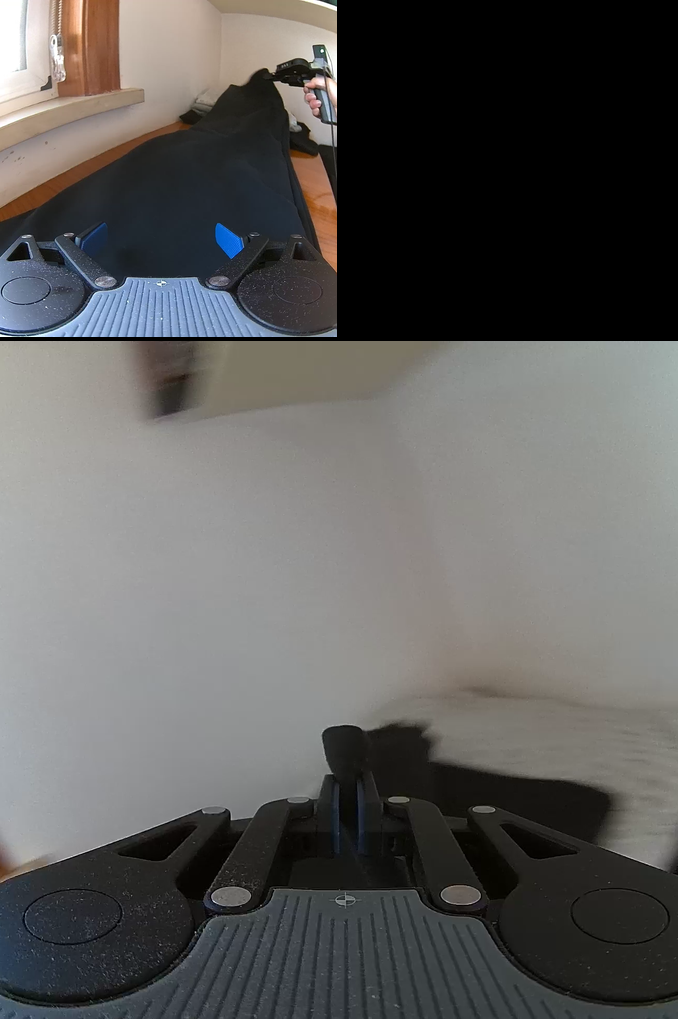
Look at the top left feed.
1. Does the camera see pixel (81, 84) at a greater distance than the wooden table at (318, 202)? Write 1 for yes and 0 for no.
1
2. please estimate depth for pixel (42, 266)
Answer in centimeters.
5.8
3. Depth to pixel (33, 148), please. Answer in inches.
9.1
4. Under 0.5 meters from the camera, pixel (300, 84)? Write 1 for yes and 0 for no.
1
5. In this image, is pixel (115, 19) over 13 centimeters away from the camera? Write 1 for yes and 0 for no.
1
